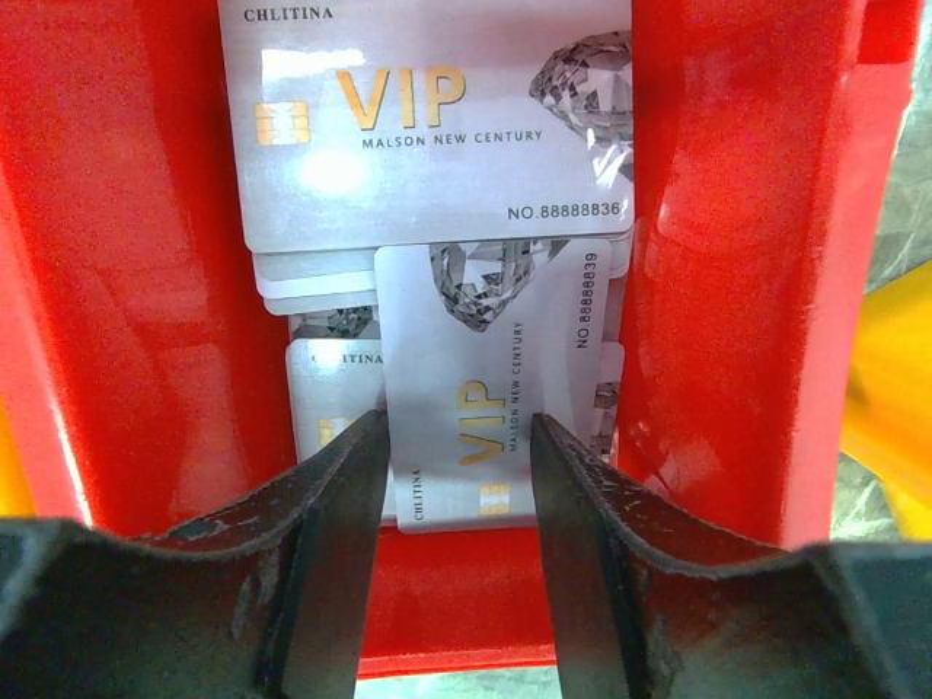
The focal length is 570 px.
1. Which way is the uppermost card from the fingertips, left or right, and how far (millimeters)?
left: 15 millimeters
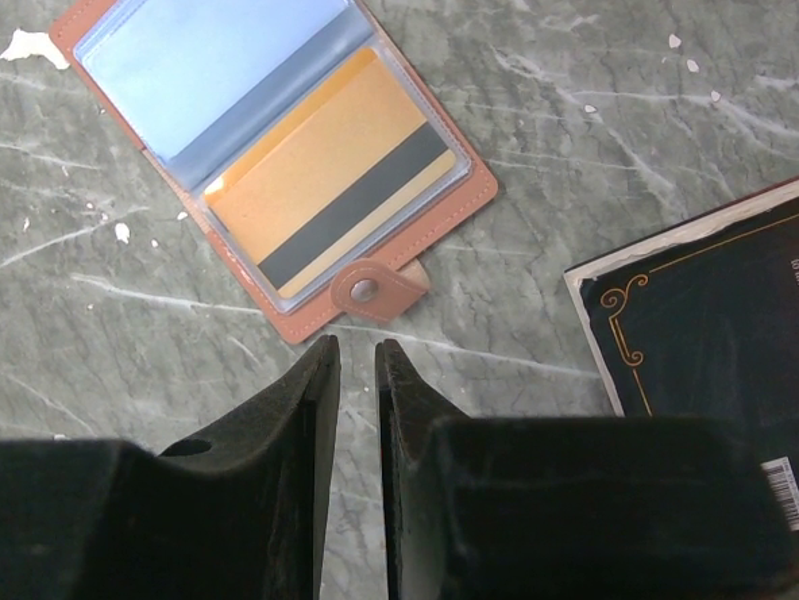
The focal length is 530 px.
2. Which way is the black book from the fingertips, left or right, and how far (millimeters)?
right: 111 millimeters
